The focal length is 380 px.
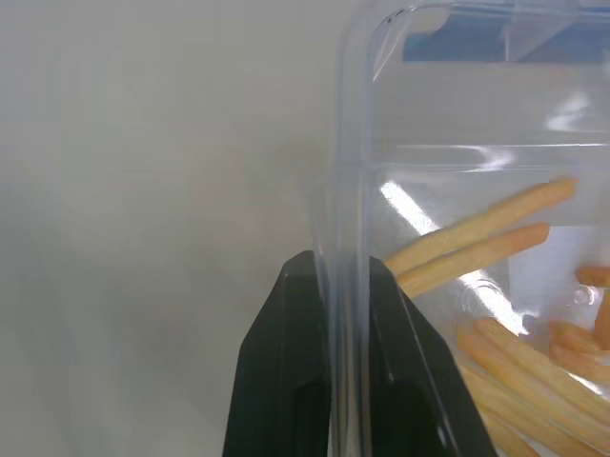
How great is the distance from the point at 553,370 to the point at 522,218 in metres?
0.056

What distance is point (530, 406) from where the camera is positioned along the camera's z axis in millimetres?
133

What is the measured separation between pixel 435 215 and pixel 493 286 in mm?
34

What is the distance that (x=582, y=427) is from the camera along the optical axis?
0.135 metres

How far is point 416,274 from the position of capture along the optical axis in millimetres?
126

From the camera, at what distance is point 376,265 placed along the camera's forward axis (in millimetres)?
81

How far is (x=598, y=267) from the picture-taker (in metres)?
0.140

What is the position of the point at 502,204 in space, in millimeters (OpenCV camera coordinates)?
(70, -9, 132)

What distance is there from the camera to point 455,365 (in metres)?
0.064

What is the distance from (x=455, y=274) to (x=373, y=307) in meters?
0.072

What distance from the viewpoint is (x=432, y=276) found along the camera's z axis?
0.128m

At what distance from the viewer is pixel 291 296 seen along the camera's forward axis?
71 millimetres

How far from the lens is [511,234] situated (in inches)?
5.22

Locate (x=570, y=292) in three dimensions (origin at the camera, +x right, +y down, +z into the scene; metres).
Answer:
(0.100, 0.024, 0.140)

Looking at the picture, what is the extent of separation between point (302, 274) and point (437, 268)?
69 millimetres

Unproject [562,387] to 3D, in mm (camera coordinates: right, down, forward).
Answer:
(93, 57, 133)

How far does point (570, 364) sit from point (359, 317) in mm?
110
